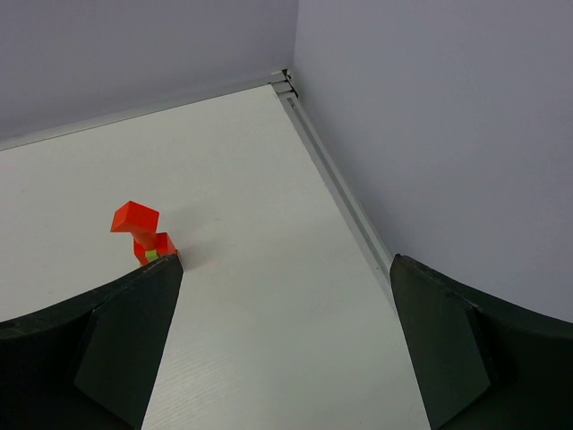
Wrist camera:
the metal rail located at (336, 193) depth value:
555 mm
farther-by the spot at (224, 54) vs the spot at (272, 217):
97 mm
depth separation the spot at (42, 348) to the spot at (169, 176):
484 mm
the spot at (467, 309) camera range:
85 mm
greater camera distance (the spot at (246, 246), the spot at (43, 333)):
The spot at (246, 246)
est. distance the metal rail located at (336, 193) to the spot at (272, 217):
110 mm
